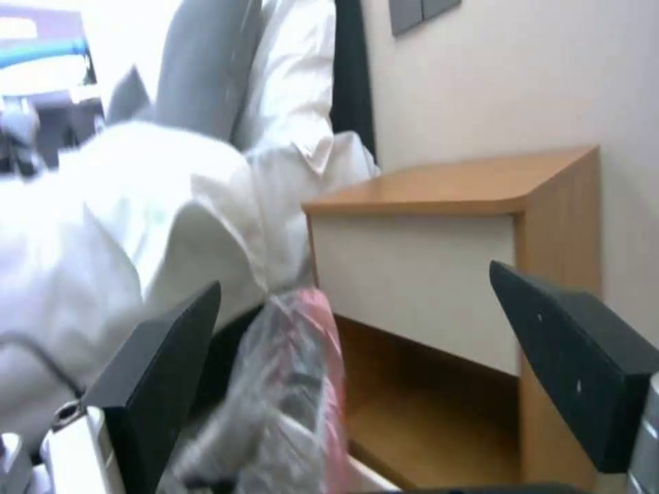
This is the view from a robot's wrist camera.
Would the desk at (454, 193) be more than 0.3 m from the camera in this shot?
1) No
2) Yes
2
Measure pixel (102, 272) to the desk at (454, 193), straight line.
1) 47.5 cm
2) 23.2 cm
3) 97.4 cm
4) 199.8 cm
1
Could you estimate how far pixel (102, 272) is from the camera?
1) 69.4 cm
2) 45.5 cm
2
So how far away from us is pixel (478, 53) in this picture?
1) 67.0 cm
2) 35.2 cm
1
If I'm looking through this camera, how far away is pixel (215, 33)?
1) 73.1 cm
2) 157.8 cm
1
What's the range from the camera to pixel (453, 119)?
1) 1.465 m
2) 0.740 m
2
